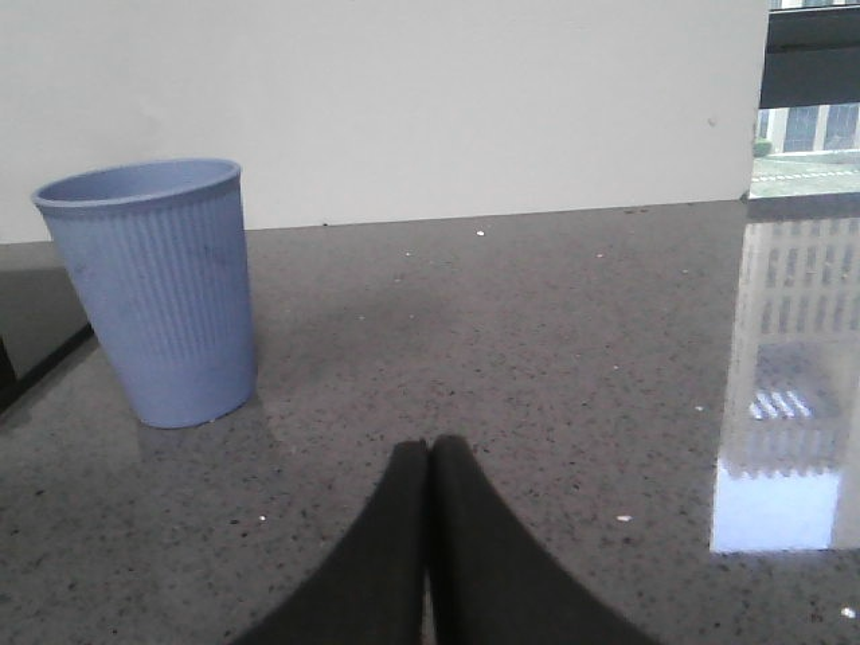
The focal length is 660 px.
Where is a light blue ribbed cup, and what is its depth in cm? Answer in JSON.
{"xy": [148, 235], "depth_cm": 25.3}
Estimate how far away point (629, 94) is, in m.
0.535
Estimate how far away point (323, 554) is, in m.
0.221
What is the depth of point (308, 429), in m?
0.290
